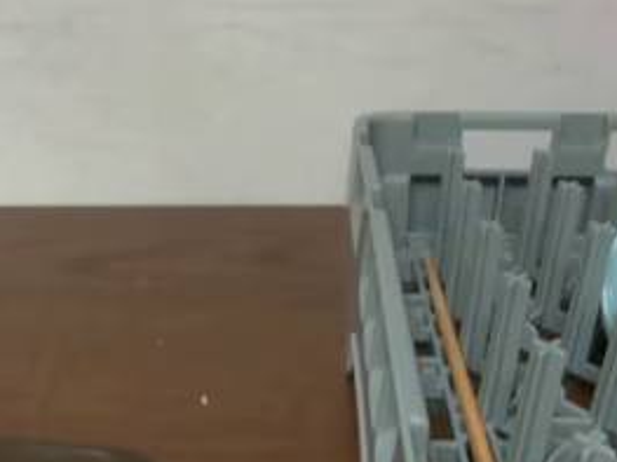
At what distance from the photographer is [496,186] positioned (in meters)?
0.532

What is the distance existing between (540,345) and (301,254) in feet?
0.941

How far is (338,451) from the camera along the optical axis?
35.9 centimetres

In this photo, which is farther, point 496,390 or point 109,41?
point 109,41

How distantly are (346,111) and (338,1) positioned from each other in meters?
0.081

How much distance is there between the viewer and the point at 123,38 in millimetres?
574

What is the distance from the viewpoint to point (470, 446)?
1.121 ft

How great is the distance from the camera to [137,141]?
0.606m

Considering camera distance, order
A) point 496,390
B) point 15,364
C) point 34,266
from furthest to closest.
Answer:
1. point 34,266
2. point 15,364
3. point 496,390

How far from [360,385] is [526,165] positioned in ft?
0.827

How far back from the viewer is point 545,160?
1.704ft

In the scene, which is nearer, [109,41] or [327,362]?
[327,362]

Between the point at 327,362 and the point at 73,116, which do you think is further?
the point at 73,116

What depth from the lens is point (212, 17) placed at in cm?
57.0

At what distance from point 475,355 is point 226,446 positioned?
0.457ft

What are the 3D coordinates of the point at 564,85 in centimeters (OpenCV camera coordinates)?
(19.0, -10.7, 59.6)

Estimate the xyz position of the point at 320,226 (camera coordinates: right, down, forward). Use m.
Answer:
(0.008, -0.003, 0.596)

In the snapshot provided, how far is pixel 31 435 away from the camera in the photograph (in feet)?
1.186

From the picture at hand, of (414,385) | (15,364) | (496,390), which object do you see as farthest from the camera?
(15,364)

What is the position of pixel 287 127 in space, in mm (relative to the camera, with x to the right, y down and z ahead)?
(-18, -79, 605)

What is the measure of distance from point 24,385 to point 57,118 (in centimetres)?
26.6

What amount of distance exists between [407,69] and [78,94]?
0.825ft

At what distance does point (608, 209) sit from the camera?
21.09 inches
